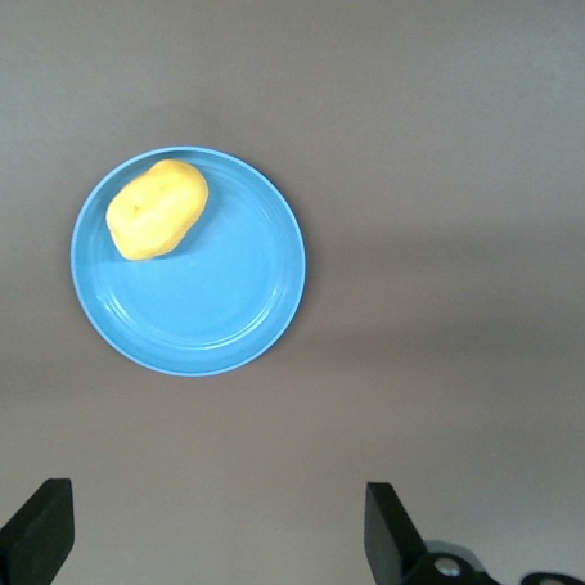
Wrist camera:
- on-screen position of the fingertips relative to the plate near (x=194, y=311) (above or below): Below
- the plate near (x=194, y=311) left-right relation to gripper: Left
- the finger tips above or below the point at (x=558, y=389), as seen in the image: Below
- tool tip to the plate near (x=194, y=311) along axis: 292 millimeters
